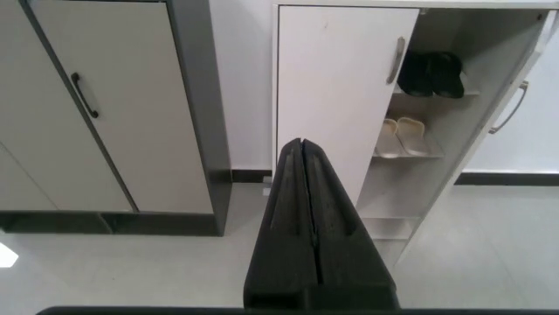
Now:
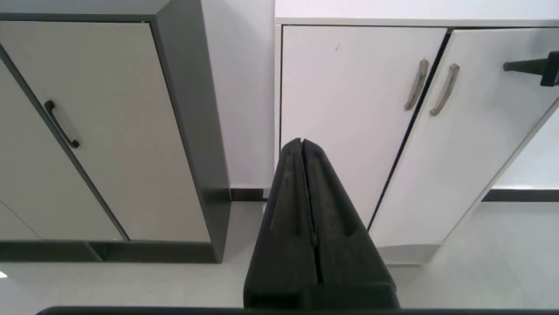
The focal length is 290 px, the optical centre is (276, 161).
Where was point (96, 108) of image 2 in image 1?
[116, 81]
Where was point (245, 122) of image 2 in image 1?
[246, 105]
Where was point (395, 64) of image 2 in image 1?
[376, 41]
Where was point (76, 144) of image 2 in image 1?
[96, 115]
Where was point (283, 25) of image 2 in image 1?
[279, 5]
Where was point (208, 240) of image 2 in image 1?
[211, 212]
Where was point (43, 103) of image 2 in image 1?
[69, 75]
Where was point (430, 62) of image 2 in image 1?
[406, 40]
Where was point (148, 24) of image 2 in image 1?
[164, 4]
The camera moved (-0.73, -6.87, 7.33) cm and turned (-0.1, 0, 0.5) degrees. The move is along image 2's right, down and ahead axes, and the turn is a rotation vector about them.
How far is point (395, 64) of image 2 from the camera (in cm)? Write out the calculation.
Same point in image 1: (376, 41)
Lens distortion: small
Without the rotation = (376, 41) rotated by (0.1, 0, -0.5) degrees = (375, 40)
Disparity in y = 40 - 64 = -24 px
Pixels from centre = 40 - 161 = -121 px
Depth = (focal length * move down - pixels from centre * move ahead) / disparity = (290 * (-6.87) - (-121) * 7.33) / (-24) = (-1992.3 - (-886.93)) / (-24) = -1105.37 / (-24) = 46.1 cm
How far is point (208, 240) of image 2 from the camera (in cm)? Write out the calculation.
Same point in image 1: (211, 212)
Lens distortion: small
Without the rotation = (211, 212) rotated by (0.1, 0, -0.5) degrees = (211, 212)
Disparity in y = 212 - 240 = -28 px
Pixels from centre = 212 - 161 = 51 px
Depth = (focal length * move down - pixels from centre * move ahead) / disparity = (290 * (-6.87) - 51 * 7.33) / (-28) = (-1992.3 - 373.83) / (-28) = -2366.13 / (-28) = 84.5 cm
